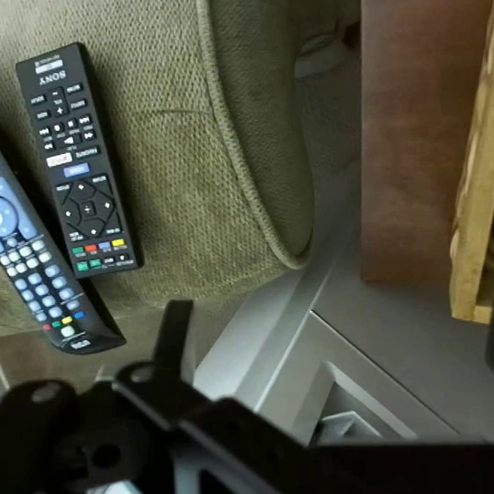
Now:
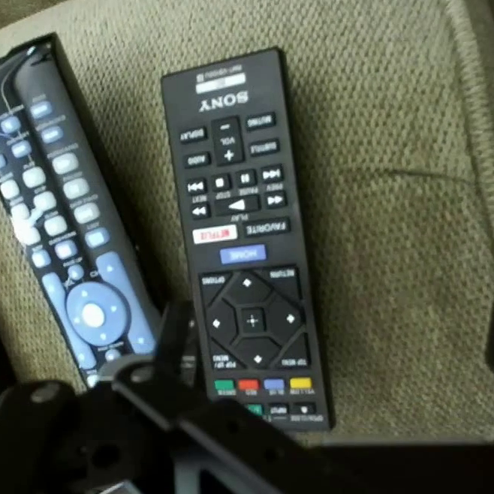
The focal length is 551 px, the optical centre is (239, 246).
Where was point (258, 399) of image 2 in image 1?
[98, 256]
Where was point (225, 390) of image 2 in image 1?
[80, 253]
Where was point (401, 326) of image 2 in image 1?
[181, 205]
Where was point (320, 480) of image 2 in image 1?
on the gripper
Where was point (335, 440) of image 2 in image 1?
[159, 280]
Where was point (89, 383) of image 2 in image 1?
out of view
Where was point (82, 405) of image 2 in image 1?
on the gripper
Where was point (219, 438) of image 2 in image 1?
on the gripper
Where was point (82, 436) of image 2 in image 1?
on the gripper
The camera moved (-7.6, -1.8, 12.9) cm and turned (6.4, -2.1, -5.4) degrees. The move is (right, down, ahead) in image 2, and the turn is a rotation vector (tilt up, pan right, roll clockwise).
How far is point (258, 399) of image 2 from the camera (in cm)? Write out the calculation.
Match in image 1: (98, 256)
Lens distortion: small
Without the rotation = (98, 256) rotated by (-6.4, 2.1, 5.4) degrees = (115, 305)
Shift in x = 115 - 258 = -143 px
Pixels from centre = 115 - 239 = -124 px
Depth = (focal length * move right - pixels from centre * move ahead) / shift = (551 * (-7.6) - (-124) * 12.9) / (-143) = (-4187.6 - (-1599.6)) / (-143) = -2588 / (-143) = 18.1 cm
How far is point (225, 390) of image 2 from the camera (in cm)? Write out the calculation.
Match in image 1: (80, 253)
Lens distortion: small
Without the rotation = (80, 253) rotated by (-6.4, 2.1, 5.4) degrees = (98, 300)
Shift in x = 98 - 225 = -127 px
Pixels from centre = 98 - 239 = -141 px
Depth = (focal length * move right - pixels from centre * move ahead) / shift = (551 * (-7.6) - (-141) * 12.9) / (-127) = (-4187.6 - (-1818.9)) / (-127) = -2368.7 / (-127) = 18.7 cm
